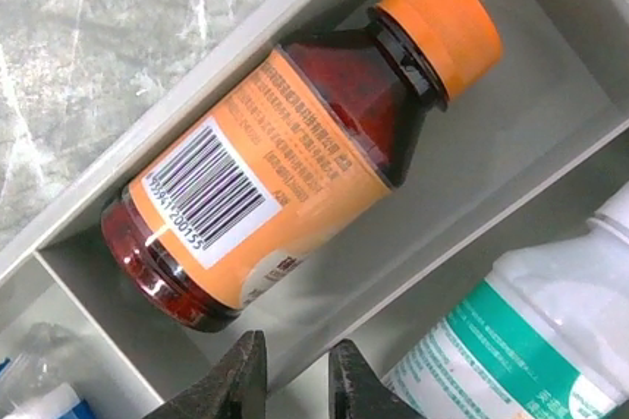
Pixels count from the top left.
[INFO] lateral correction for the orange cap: Right
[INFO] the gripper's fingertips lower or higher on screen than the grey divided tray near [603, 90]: Lower
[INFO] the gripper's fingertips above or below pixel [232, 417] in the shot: Above
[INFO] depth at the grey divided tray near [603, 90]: 153 mm
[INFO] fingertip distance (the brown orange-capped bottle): 53 mm
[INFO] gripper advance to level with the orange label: 15 mm
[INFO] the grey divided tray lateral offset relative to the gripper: Right 78 mm
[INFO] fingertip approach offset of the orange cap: 38 mm
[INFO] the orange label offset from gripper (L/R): Left 10 mm
